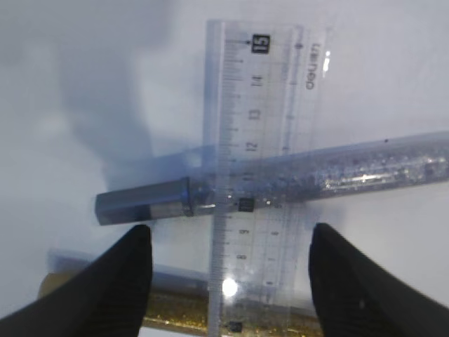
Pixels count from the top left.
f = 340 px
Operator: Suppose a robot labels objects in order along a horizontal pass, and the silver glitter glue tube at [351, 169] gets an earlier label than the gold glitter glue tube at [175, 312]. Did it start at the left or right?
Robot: Right
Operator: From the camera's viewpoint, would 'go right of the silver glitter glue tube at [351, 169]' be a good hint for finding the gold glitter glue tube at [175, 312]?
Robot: No
